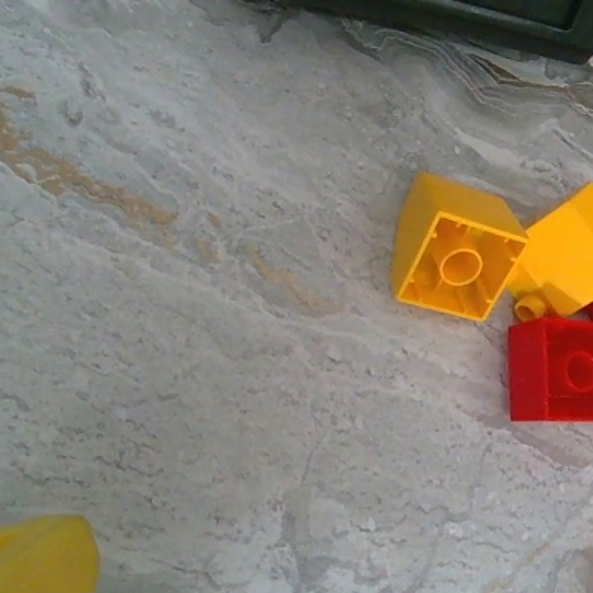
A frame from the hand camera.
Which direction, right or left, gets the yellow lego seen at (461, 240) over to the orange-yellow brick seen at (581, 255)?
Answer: right
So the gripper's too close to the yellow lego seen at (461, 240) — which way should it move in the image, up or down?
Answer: down
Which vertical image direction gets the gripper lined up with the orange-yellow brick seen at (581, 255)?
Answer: up
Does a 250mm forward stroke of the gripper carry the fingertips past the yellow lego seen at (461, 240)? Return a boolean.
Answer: True
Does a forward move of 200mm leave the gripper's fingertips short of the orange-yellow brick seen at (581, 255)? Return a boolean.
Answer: False
